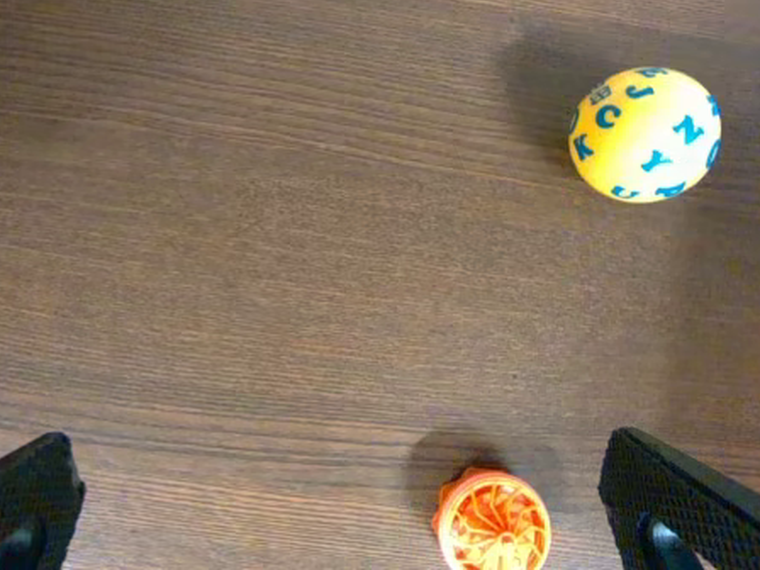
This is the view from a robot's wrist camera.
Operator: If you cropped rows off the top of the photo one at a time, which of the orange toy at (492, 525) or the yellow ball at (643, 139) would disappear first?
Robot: the yellow ball
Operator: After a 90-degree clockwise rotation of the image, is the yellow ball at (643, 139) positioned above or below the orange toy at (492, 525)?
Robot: below
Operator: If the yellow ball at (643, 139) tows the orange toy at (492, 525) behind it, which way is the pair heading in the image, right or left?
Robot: right
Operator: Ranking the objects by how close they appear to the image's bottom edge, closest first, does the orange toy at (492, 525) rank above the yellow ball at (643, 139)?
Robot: yes
